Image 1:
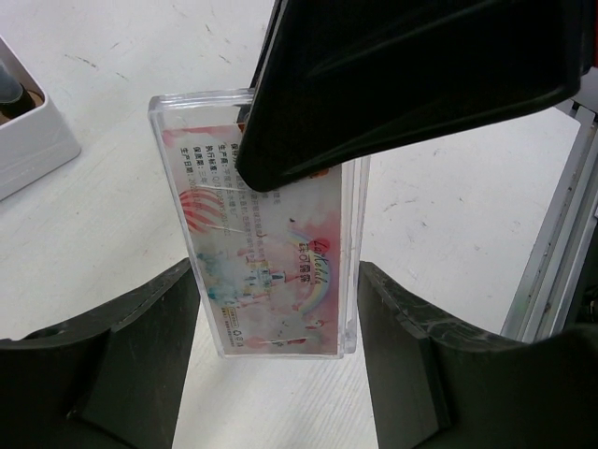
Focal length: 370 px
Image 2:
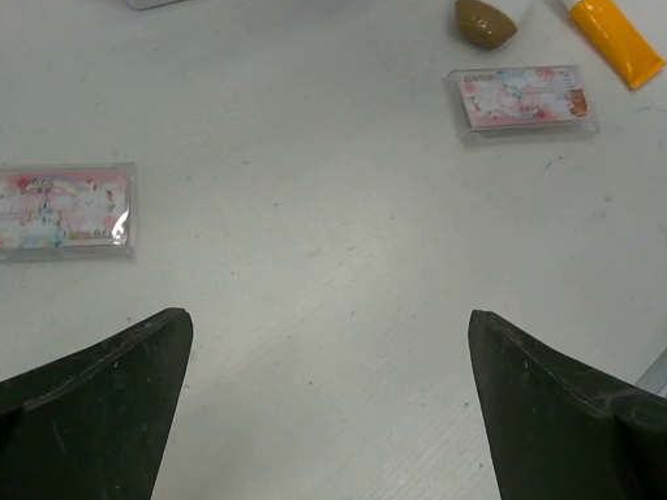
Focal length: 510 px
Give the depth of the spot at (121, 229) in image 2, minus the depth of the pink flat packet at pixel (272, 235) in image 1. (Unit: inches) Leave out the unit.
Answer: 7.9
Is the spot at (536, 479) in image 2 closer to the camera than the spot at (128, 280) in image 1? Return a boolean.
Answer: true
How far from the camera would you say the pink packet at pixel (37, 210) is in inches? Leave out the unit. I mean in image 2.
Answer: 12.6
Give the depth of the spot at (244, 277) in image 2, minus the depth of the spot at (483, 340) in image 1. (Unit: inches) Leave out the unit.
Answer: 10.5
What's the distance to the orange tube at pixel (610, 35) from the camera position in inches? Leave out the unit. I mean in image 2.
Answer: 17.2
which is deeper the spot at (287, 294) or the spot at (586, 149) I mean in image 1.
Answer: spot at (586, 149)
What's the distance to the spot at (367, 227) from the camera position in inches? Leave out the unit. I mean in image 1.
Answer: 13.5
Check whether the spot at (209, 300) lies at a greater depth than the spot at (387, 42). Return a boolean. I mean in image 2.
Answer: false
